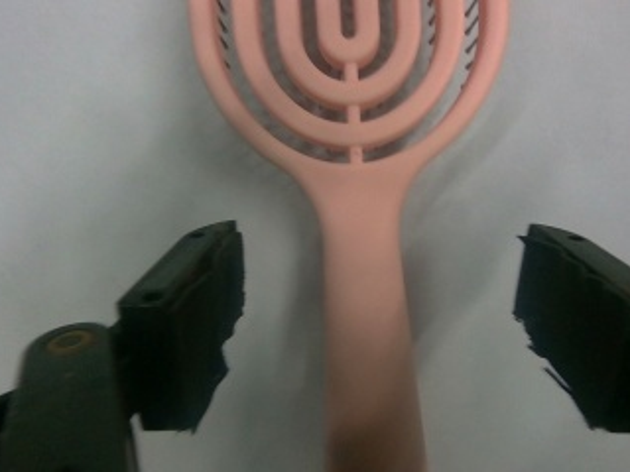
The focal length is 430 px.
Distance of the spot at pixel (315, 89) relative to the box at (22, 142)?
No box in view, so I can't say.
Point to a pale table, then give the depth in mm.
(50, 126), 139 millimetres
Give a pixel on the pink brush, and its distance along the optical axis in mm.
(357, 197), 107 millimetres
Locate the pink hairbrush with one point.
(357, 148)
